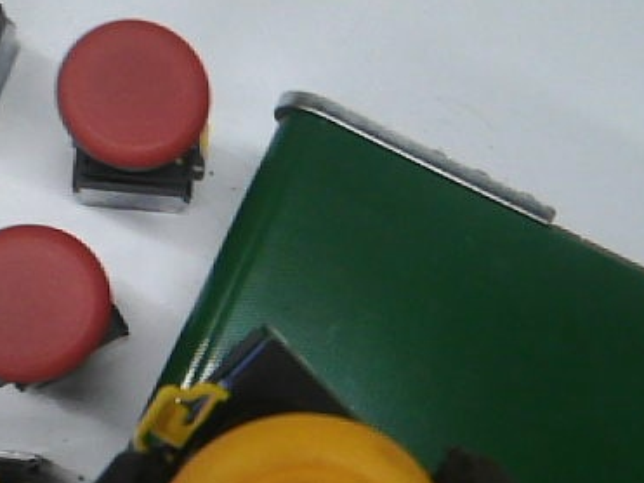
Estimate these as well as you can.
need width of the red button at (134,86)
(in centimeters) around 3.7cm
